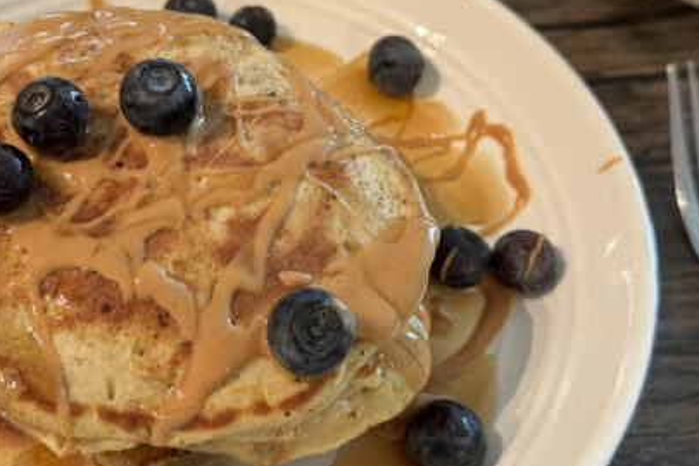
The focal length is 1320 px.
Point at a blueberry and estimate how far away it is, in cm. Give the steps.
Position in the image: (309, 332)
Edge pixels: (308, 375), (313, 289)
Apparent size = √((313 - 308)² + (375 - 289)²) = 86 px
Actual size ≈ 1.8 cm
Distance from the camera = focal length · actual size / apparent size = 1320 · 1.8 / 86 = 27.6 cm
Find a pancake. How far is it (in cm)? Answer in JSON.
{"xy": [154, 247], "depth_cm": 28.7}
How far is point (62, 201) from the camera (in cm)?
29.4
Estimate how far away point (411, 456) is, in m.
0.293
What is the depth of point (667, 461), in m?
0.303
